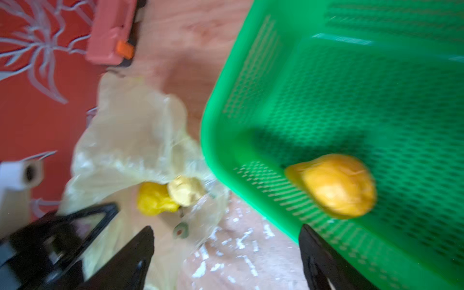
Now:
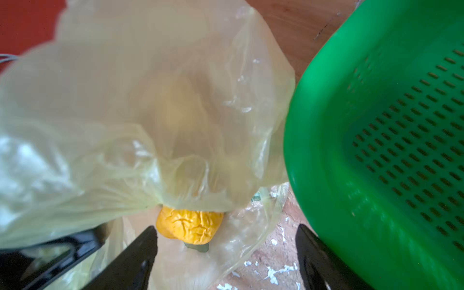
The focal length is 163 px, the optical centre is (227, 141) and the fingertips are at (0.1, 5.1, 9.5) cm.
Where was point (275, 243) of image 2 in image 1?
[237, 220]
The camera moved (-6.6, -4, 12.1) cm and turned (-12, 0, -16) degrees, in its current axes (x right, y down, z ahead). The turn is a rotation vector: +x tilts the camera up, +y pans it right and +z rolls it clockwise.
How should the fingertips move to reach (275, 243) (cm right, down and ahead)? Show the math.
Same point in image 1: (237, 220)
Lens distortion: small
Without the rotation = (237, 220) rotated by (12, 0, 16) degrees = (220, 181)
Disparity in y = 181 - 243 = -62 px
Pixels from centre = 181 - 141 = 40 px
Depth = (focal length * move down - pixels from centre * move ahead) / disparity = (163 * (-4) - 40 * 12.1) / (-62) = (-652 - 484) / (-62) = -1136 / (-62) = 18.3 cm
Right of the camera ≈ 5.5 cm
Down from the camera ≈ 10.7 cm
From the fingertips = (right, down, depth) - fingertips = (5.5, 10.7, 18.3) - (0.1, 5.1, 9.5) = (5.4, 5.6, 8.8) cm
Between the fingers? no
